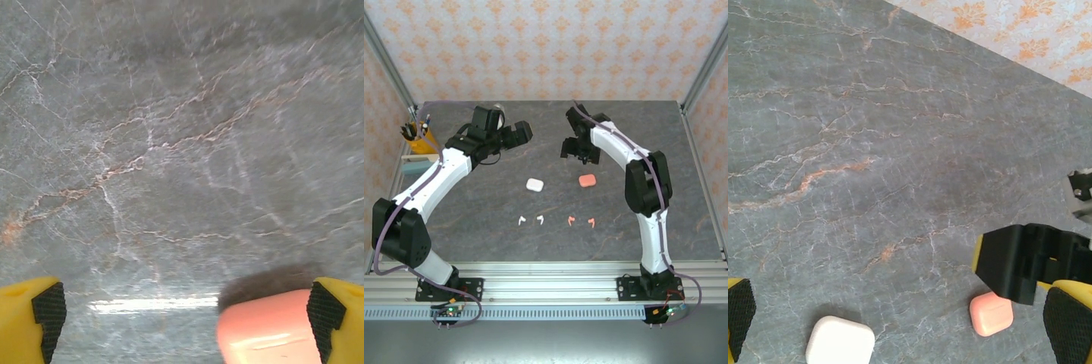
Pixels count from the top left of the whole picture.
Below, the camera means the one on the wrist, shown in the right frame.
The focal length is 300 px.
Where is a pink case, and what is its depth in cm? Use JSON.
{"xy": [990, 313], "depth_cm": 35.0}
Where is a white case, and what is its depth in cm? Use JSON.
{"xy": [840, 343], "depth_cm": 26.1}
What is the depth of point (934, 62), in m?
0.431
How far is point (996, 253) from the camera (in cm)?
25.1
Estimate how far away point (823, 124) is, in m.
0.325
